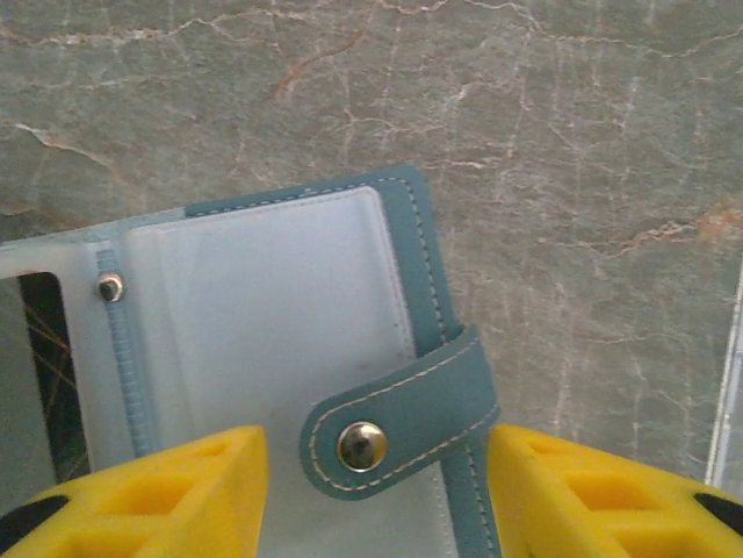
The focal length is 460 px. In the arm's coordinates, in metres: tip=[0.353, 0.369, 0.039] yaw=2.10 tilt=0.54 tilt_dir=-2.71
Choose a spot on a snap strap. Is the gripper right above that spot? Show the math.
Snap strap: at (399, 424)
Where the gripper would land: (377, 446)
Offset right in the picture ≈ 0.005 m
Offset up in the picture ≈ 0.004 m
Picture right, in the arm's axes = (cos(yaw), sin(yaw)) = (cos(2.10), sin(2.10)) = (-0.505, 0.863)
Picture up, in the arm's axes = (-sin(yaw), cos(yaw)) = (-0.863, -0.505)
Move = offset right · picture right + offset up · picture up = 0.005 · (-0.505, 0.863) + 0.004 · (-0.863, -0.505) = (-0.006, 0.002) m
Target = tip + move = (0.353, 0.369) + (-0.006, 0.002) = (0.347, 0.371) m
Distance to move = √((-0.006)² + 0.002²) = 0.006 m
Lined up (within 0.02 m)? 0.006 < 0.02, so yes
